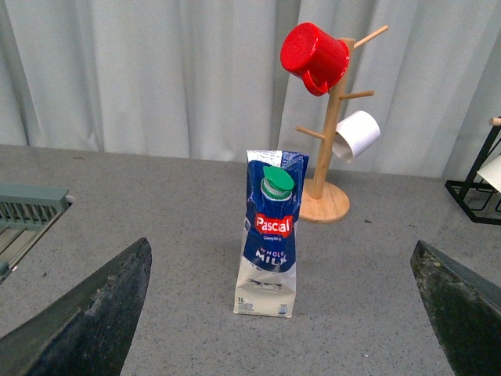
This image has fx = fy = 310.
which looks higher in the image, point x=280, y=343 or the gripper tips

The gripper tips are higher in the image.

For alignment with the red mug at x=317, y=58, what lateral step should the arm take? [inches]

It comes to 3.1 inches right.

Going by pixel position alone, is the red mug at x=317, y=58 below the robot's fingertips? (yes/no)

No.

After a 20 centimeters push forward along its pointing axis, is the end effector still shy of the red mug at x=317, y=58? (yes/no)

yes

